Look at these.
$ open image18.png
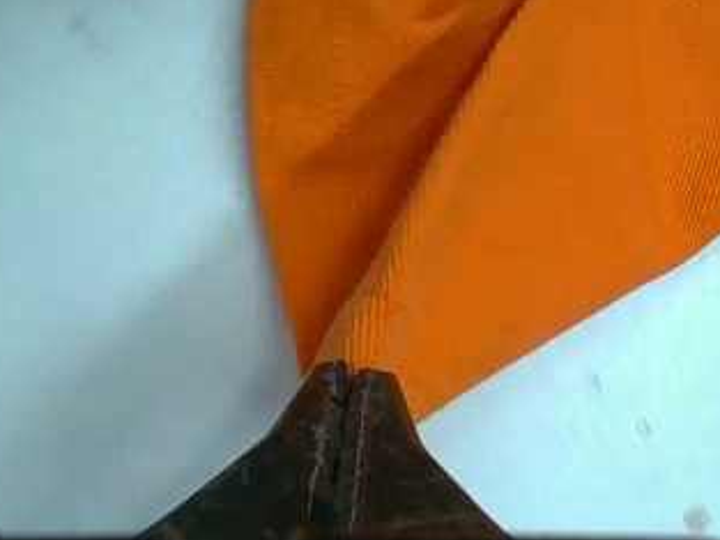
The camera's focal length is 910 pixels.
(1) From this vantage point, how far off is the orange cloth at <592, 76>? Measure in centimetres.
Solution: 22.4 cm
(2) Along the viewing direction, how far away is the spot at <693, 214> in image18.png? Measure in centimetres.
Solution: 23.0 cm
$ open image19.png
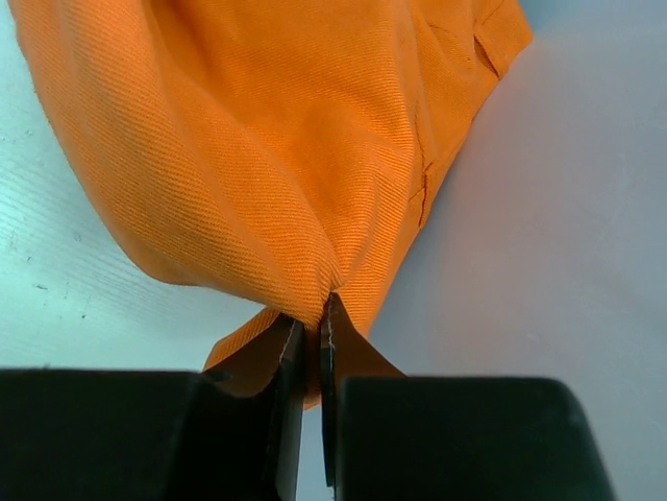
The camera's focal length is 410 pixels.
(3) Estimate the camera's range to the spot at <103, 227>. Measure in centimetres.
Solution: 24.3 cm
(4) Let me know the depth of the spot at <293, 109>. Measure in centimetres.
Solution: 18.8 cm
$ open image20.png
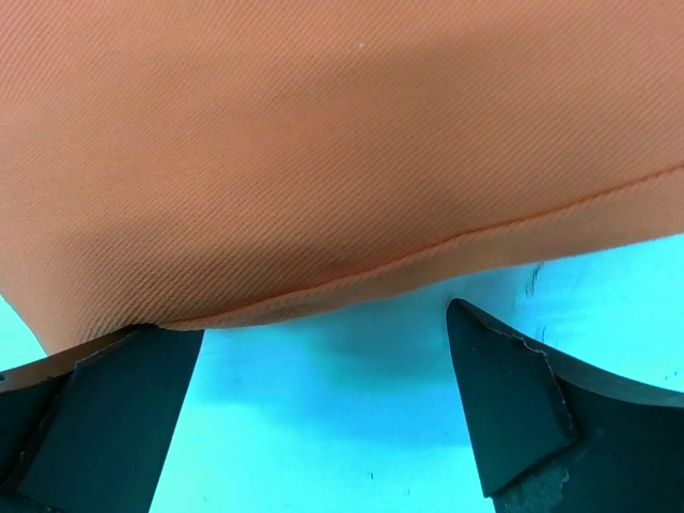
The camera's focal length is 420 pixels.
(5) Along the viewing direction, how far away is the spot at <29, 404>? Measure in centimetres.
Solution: 6.7 cm
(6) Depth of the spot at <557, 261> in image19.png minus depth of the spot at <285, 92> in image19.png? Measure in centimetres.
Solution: 3.8 cm
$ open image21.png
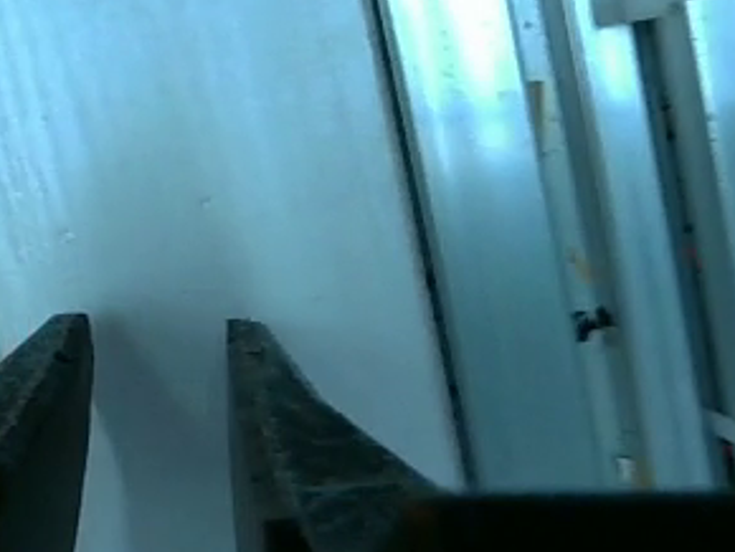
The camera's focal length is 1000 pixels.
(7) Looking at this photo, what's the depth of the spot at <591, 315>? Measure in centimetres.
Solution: 16.4 cm
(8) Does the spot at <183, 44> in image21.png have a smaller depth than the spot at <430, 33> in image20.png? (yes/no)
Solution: no
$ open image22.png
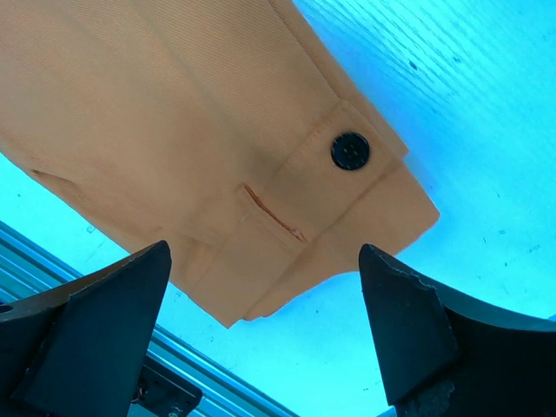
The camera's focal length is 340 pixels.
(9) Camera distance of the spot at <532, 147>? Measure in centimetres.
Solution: 19.2 cm
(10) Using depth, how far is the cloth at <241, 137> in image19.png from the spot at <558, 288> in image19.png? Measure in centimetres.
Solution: 18.2 cm
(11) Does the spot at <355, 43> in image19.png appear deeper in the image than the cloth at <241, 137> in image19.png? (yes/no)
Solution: yes
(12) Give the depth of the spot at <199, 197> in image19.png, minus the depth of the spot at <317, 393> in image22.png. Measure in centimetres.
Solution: -20.9 cm
